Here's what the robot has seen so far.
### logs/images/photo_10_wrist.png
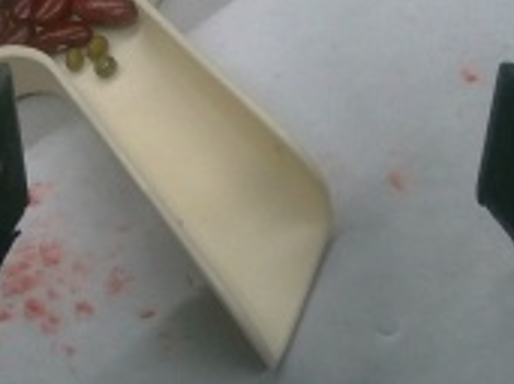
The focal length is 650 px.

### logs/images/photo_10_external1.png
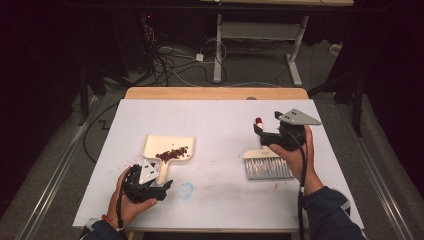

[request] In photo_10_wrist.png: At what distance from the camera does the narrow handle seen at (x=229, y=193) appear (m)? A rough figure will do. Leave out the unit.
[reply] 0.14
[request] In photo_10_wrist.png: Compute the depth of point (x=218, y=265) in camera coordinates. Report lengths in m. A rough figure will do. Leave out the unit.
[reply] 0.13
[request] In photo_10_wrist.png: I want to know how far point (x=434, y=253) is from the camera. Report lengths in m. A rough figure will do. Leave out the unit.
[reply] 0.13
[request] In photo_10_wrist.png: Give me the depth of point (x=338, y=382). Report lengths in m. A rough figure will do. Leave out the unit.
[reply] 0.12
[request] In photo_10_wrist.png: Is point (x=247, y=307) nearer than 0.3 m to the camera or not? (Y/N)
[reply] Y.
